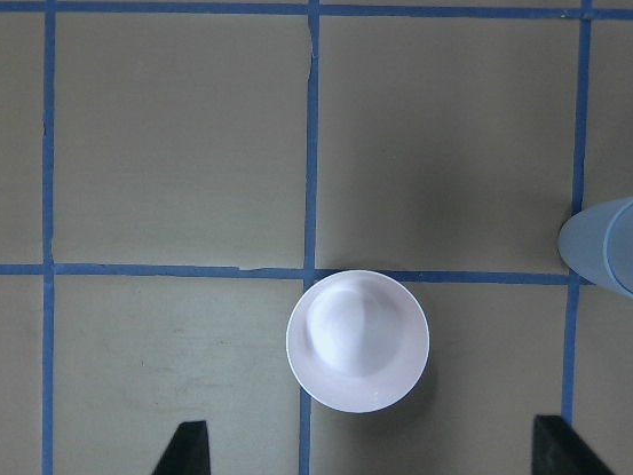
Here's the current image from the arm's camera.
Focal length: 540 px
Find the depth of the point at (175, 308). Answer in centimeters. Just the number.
50
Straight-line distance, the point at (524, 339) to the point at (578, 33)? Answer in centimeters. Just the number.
28
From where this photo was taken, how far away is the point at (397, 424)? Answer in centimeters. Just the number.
50
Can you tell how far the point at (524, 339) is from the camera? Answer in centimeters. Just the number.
48
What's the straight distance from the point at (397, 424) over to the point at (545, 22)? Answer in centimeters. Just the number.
38
